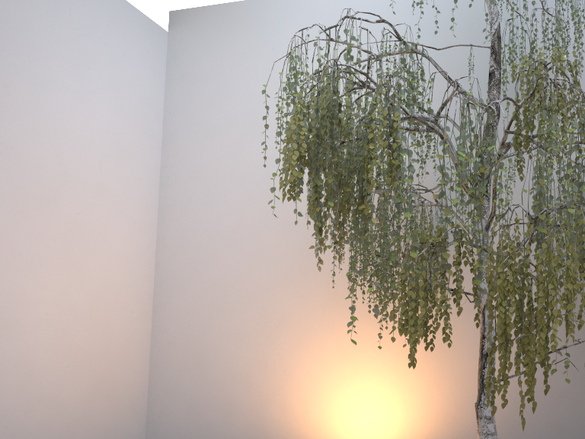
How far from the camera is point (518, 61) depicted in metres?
3.88

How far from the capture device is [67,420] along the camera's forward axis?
13.0ft

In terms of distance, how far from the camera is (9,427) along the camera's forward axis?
3660 millimetres

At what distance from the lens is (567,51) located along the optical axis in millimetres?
3448

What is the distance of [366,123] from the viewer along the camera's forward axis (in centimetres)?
253

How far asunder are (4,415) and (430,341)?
2.32 meters

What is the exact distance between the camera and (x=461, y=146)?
2376mm

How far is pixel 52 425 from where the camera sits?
3.88m

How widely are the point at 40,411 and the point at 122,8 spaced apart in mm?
2528

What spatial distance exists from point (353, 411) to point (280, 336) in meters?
0.69

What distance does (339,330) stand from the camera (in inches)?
159

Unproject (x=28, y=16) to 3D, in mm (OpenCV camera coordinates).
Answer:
(-1354, -1050, 4063)

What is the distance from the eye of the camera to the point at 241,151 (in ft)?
15.2

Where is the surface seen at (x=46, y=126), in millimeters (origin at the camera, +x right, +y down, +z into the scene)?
(-1293, -481, 4082)

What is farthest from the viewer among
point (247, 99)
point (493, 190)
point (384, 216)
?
point (247, 99)

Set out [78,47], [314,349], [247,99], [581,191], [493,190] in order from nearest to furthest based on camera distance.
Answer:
[581,191] < [493,190] < [314,349] < [78,47] < [247,99]

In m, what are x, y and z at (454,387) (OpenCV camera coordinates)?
(0.93, 0.98, 3.62)

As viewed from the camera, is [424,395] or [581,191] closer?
[581,191]

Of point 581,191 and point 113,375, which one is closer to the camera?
point 581,191

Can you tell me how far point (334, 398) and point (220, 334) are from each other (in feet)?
2.96

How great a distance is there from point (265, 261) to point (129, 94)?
139 cm

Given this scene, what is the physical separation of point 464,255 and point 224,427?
7.94 feet

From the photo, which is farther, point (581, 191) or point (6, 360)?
point (6, 360)
